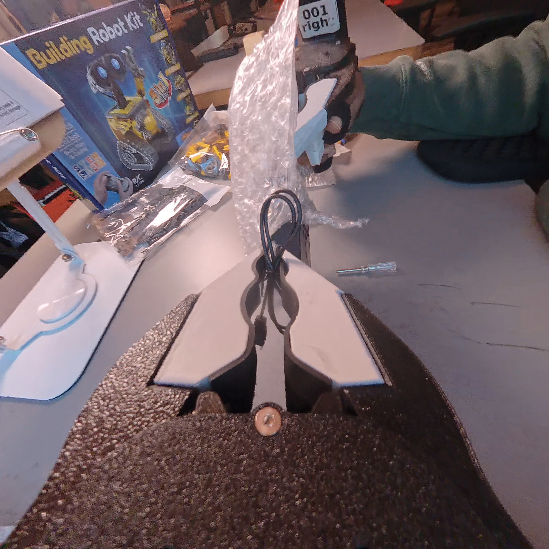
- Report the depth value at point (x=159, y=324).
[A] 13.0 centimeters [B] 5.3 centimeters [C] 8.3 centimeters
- [C] 8.3 centimeters
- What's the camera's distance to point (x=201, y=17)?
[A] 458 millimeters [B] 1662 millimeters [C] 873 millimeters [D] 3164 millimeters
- [D] 3164 millimeters
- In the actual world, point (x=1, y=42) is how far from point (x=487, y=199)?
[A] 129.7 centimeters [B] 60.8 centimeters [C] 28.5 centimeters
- [B] 60.8 centimeters
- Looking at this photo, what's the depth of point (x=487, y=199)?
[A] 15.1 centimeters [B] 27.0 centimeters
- [B] 27.0 centimeters
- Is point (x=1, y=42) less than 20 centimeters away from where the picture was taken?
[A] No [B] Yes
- [A] No
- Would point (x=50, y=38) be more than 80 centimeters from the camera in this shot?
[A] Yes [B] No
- [B] No
